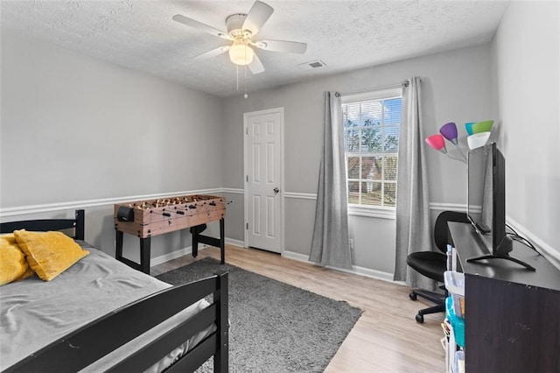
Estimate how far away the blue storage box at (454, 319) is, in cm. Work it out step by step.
Edges: (446, 298), (464, 346)
Physical size ≈ 24.4 cm
Size in the image = √((464 - 446)² + (346 - 298)²) = 51 px
Focal length ≈ 260 px
Distance from the camera = focal length · physical size / size in the image = 260 · 24.4 / 51 = 124.4 cm
